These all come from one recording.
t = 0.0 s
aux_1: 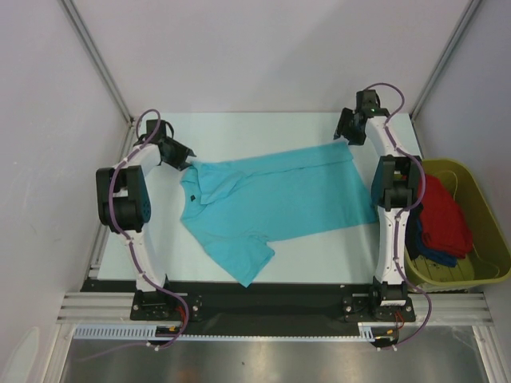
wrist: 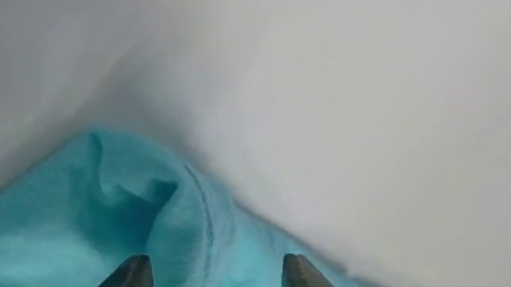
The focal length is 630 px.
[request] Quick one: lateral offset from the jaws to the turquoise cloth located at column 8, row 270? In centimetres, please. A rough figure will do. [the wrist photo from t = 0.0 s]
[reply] Left: 5 centimeters.
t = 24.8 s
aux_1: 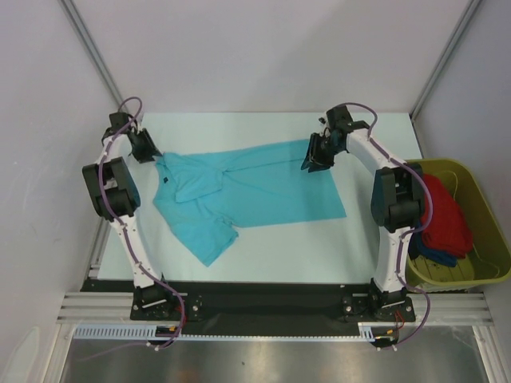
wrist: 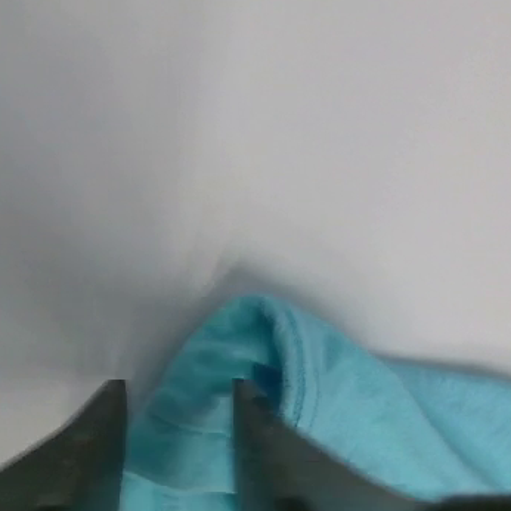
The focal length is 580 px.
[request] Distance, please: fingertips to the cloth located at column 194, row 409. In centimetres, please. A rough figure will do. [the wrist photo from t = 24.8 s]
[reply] About 1 centimeter.
